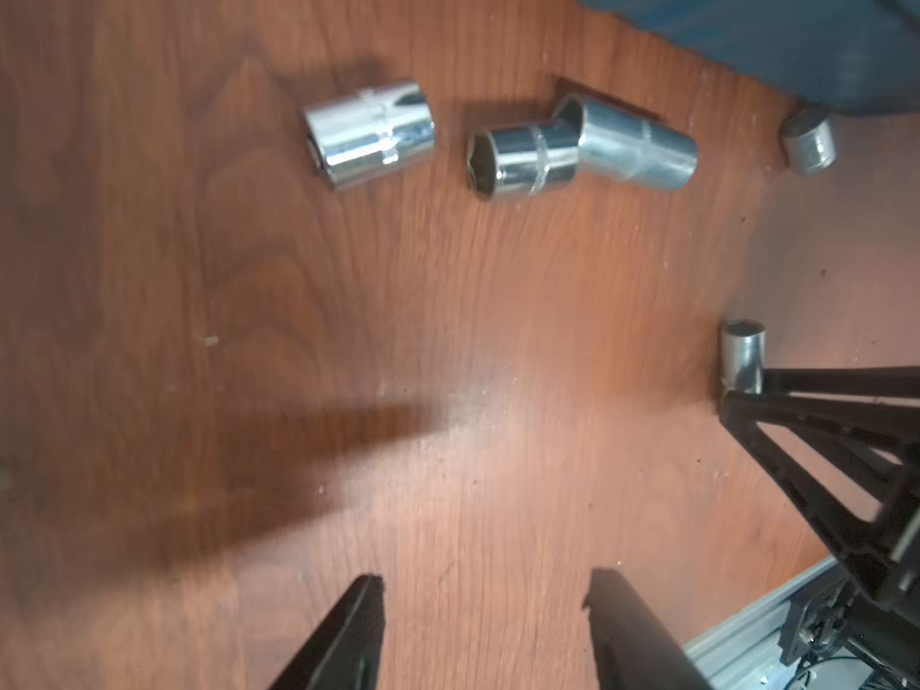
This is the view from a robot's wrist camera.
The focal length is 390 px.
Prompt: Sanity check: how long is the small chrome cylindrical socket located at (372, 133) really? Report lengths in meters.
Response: 0.026 meters.

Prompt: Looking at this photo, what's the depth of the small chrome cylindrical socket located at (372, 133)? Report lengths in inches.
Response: 3.2 inches.

